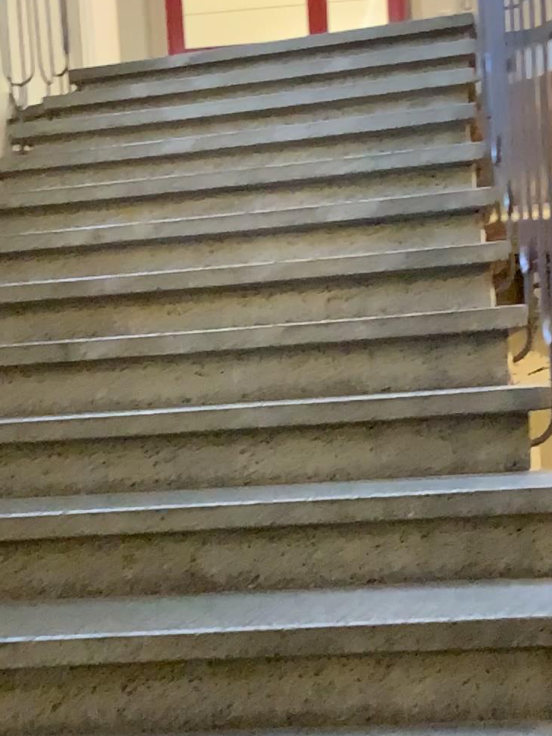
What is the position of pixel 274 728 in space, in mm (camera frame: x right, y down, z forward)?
(-1, 555, 1830)

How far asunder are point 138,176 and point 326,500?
1.94 m

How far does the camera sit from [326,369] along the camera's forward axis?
265cm

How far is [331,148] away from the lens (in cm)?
376

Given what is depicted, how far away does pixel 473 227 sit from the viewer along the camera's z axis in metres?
3.15

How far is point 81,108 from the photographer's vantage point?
456 centimetres

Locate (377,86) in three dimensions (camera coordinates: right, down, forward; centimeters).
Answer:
(34, -96, 425)

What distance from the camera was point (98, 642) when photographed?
189 cm

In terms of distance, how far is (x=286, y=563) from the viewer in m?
2.13

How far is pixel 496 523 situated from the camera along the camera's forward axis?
2.14 m

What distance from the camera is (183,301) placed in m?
2.98

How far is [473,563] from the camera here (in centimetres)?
211

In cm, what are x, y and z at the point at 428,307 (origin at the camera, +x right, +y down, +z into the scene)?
(35, -14, 279)
